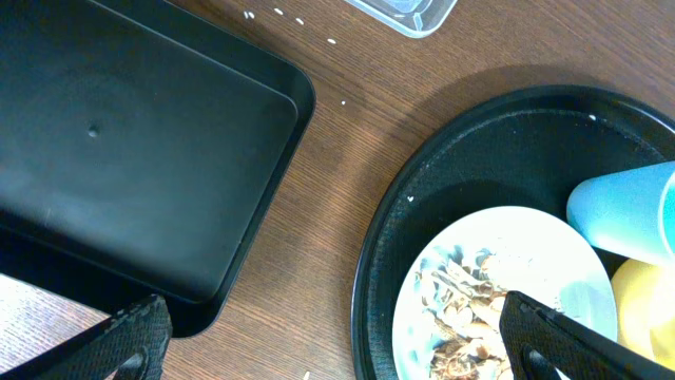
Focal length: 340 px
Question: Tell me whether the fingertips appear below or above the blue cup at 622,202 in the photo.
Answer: The fingertips appear below the blue cup at 622,202 in the photo.

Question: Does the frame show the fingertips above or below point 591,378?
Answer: The fingertips appear above point 591,378 in the frame.

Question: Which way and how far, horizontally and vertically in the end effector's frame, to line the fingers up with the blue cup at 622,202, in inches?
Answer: The gripper should go 7.8 inches right and 1.5 inches down.

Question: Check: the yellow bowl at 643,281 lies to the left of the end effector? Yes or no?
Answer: No.

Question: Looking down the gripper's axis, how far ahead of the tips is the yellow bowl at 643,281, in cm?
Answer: 13.3 centimeters more.

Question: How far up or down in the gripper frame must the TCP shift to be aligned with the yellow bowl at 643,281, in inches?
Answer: You'd move 4.1 inches down.

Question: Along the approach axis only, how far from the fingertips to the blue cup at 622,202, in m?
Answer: Around 0.137 meters to go.

